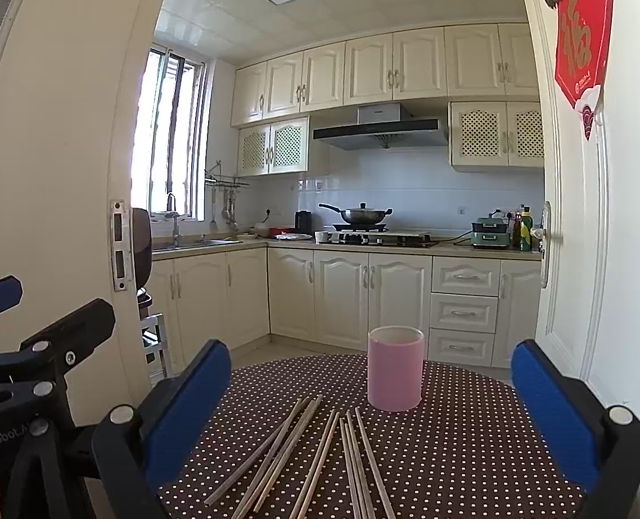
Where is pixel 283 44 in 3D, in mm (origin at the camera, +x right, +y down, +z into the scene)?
(-320, -1579, 2210)

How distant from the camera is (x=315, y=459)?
1.078 ft

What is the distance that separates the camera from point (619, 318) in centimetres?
36.7

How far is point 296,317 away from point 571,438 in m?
2.317

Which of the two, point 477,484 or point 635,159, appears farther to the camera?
point 635,159

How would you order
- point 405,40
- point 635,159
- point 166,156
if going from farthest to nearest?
point 166,156 > point 405,40 > point 635,159

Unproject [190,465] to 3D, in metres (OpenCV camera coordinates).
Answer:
(-0.145, 0.219, 0.306)

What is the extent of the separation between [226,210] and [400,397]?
2.525 m

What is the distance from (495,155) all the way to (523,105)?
376 millimetres

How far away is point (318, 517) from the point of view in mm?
245

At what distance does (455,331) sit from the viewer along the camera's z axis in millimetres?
1812

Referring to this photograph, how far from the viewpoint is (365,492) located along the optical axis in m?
0.272

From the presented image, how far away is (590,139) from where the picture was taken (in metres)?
0.450

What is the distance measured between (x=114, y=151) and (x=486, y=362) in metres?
1.946

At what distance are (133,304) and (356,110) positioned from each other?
6.826ft

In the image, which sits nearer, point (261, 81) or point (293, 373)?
point (293, 373)

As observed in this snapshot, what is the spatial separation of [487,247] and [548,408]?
193.5 cm

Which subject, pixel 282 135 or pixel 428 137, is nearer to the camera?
pixel 428 137

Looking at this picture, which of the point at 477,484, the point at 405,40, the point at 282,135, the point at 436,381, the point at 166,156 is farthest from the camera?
the point at 282,135

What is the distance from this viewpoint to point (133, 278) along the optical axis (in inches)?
19.10

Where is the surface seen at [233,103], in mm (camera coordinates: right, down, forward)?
(-761, -1280, 2637)

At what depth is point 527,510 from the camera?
0.688 feet

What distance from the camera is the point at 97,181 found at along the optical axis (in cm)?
40.8
